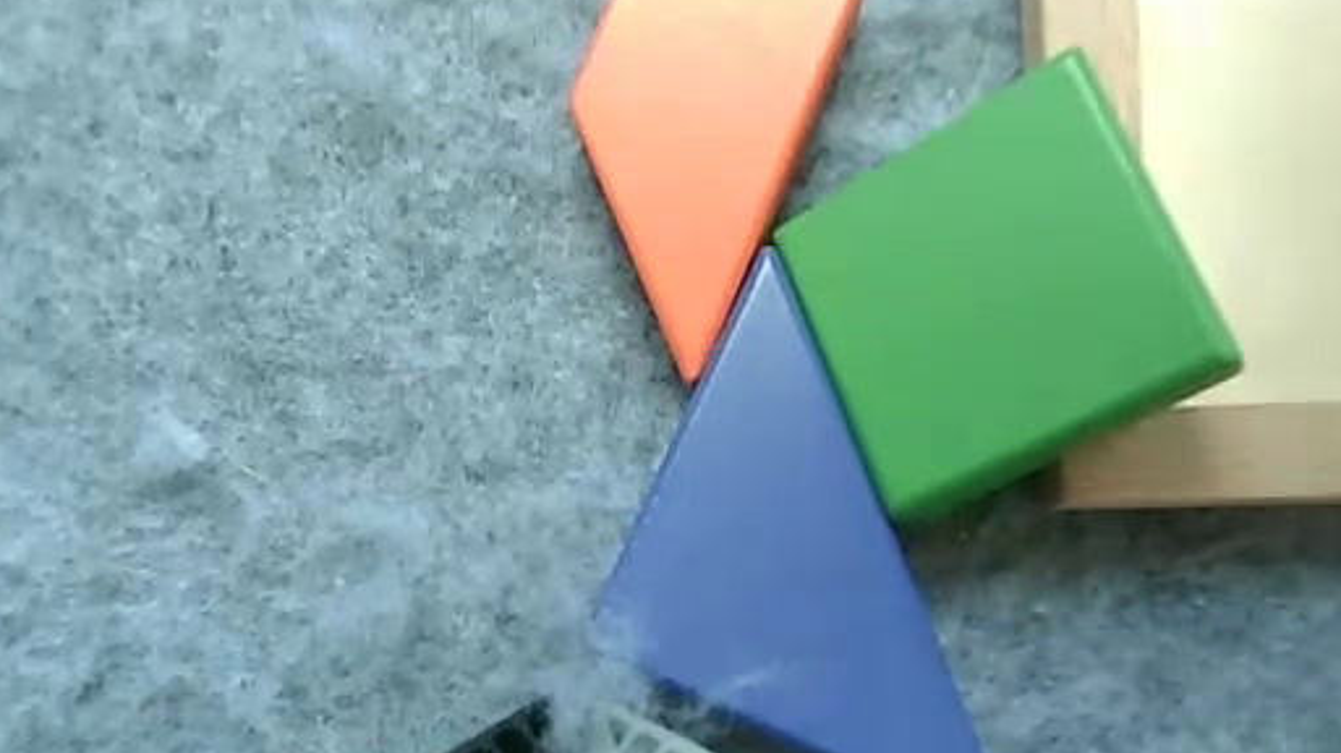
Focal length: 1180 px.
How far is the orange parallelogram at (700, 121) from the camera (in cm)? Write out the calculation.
True size ~ 2.6 cm
Opposite edges: (578, 69), (796, 163)
Apparent size = sqrt((796 - 578)**2 + (163 - 69)**2) = 237 px
Depth = focal length * true size / apparent size = 1180 * 2.6 / 237 = 12.9 cm
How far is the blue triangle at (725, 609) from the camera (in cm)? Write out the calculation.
True size ~ 3.0 cm
Opposite edges: (626, 652), (896, 538)
Apparent size = sqrt((896 - 626)**2 + (652 - 538)**2) = 293 px
Depth = focal length * true size / apparent size = 1180 * 3.0 / 293 = 12.1 cm
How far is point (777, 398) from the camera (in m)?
0.123
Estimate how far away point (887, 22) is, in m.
0.134
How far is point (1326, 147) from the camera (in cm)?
12.6
